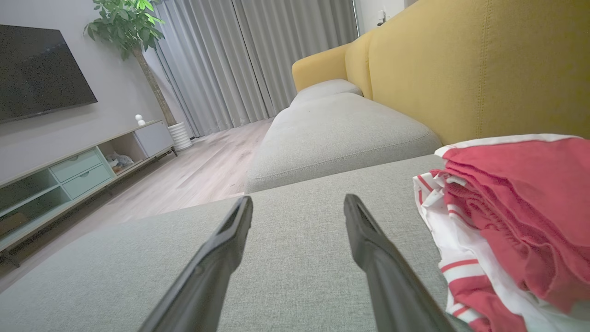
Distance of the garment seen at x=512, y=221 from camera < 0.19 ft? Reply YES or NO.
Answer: NO
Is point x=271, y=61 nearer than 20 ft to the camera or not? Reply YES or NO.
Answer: YES
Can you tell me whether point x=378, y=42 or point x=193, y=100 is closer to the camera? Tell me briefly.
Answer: Looks like point x=378, y=42.
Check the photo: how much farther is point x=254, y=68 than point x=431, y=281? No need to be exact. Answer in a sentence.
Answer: The gap is 11 ft.
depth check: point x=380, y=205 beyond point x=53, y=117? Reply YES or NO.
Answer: NO
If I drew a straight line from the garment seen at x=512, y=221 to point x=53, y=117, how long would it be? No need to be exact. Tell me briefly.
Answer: Looks like 10 ft.
